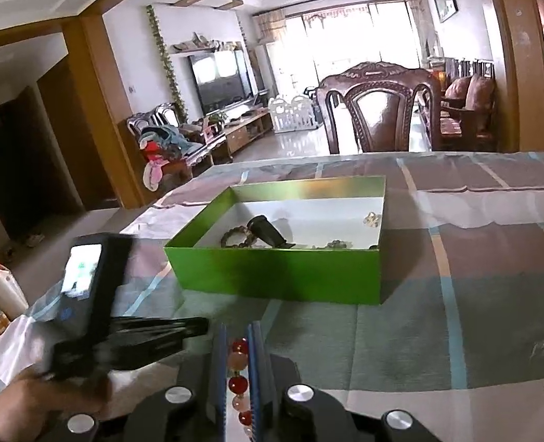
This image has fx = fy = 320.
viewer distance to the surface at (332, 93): 108 centimeters
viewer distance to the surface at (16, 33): 192 centimeters
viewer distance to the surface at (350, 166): 74 centimeters
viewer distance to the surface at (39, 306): 47 centimeters
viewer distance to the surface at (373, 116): 104 centimeters
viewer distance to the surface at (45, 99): 321 centimeters
